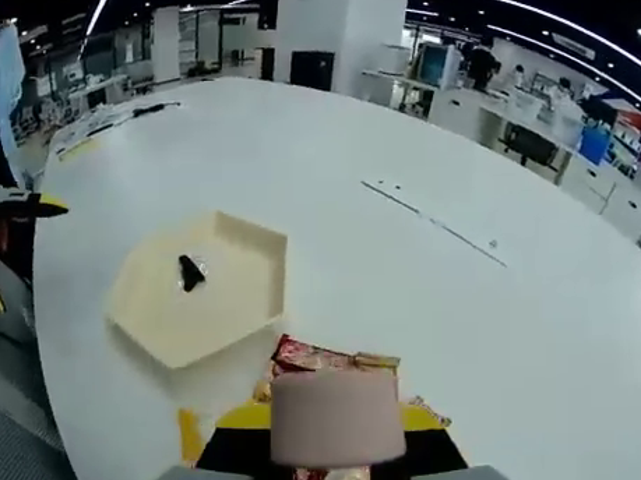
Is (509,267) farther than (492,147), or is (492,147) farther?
(492,147)

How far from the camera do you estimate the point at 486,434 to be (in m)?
0.19

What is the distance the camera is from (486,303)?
32.3cm

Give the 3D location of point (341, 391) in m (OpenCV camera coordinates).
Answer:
(0.004, 0.032, 0.056)

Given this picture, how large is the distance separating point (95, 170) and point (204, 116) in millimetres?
421

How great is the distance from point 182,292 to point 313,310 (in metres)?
0.15

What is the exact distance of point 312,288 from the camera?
0.33m

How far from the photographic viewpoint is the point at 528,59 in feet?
14.47

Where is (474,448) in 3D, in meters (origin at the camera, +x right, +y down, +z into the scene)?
(0.135, 0.181, 0.185)

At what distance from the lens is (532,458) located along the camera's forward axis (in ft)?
0.54

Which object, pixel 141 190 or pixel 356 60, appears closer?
pixel 141 190

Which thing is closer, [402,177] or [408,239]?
[408,239]

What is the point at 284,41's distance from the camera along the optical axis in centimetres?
284.7

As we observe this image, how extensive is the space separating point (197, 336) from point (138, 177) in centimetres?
44.2

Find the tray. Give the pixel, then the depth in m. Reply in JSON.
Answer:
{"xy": [171, 334], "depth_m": 0.259}

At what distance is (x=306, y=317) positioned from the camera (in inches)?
11.63

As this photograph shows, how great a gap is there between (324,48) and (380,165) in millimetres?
2696

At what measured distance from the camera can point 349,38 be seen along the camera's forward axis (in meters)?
2.44
